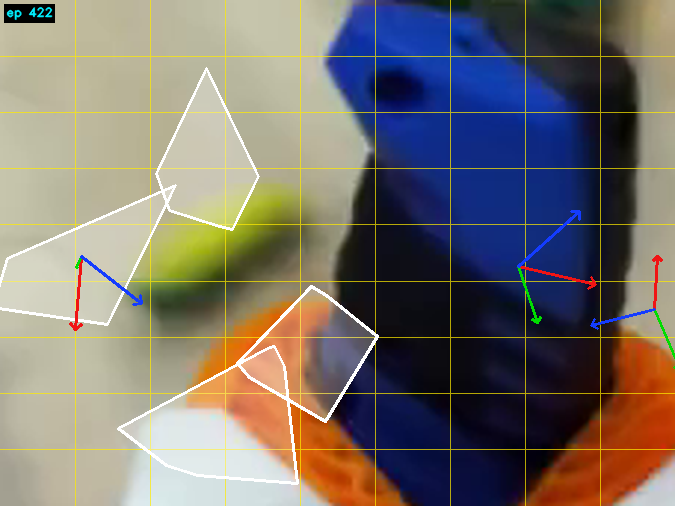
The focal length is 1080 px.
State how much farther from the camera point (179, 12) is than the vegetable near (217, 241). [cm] 13.2
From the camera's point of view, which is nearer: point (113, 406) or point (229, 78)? point (113, 406)
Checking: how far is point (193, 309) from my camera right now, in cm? 52.8
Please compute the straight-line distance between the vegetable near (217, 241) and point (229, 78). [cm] 13.3
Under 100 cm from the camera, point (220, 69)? Yep
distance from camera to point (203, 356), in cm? 51.3
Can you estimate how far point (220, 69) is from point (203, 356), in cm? 18.1
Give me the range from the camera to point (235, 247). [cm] 51.5
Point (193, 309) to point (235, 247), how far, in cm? 3.9
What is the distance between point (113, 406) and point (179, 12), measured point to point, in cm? 25.0
